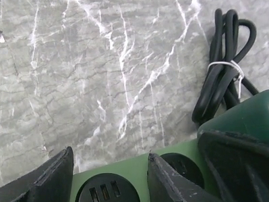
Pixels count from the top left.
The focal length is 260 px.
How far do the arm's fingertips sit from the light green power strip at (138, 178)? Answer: 2.3 cm
